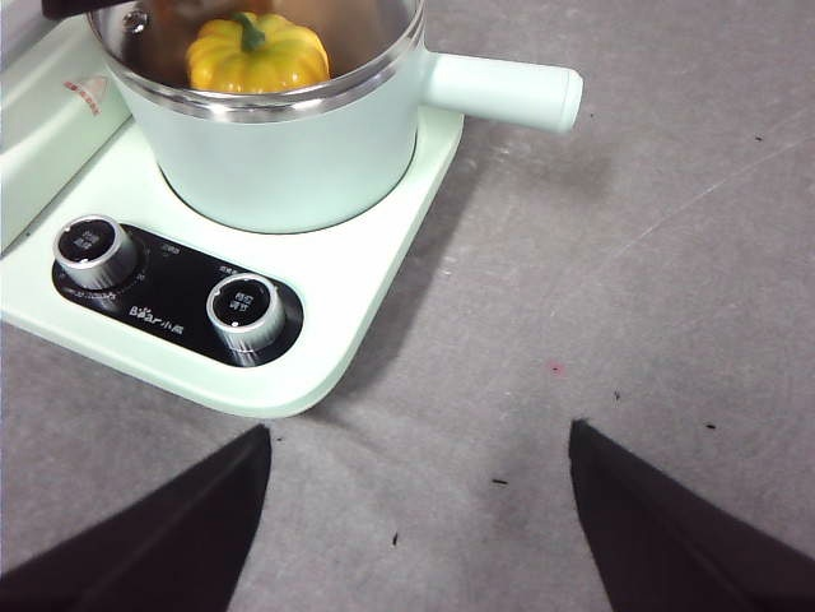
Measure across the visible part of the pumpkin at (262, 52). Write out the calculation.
True size ≈ 7.4 cm
Endpoints: (187, 52), (325, 52)
Size in the image = 325 - 187 = 138 px
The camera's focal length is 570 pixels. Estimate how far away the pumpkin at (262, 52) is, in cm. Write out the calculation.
Depth = focal length · true size / size in the image = 570 · 7.4 / 138 = 30.6 cm
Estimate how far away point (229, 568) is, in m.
0.103
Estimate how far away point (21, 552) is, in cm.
28.1
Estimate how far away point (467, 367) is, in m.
0.342
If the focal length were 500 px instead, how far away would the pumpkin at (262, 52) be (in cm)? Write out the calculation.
Depth = focal length · true size / size in the image = 500 · 7.4 / 138 = 26.8 cm
